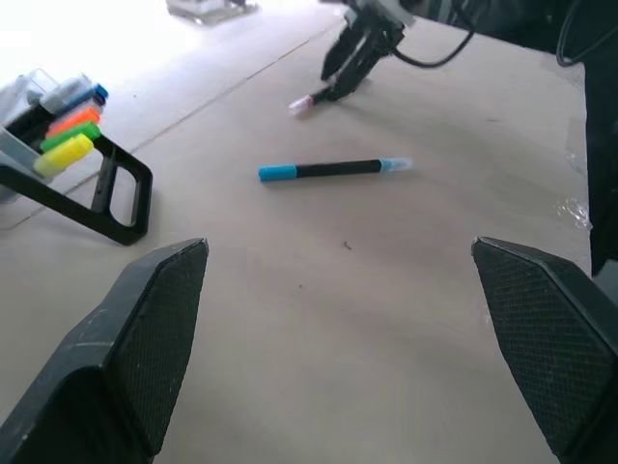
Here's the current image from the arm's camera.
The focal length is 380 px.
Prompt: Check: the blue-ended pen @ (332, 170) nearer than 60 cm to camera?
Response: yep

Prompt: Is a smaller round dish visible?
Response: nope

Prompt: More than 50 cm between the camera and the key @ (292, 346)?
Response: No key in view, so I can't say.

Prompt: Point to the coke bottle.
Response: I can't find the coke bottle in this picture.

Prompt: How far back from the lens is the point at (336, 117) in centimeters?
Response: About 39.8 cm from the camera.

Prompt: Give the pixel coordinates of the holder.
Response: (86, 174)

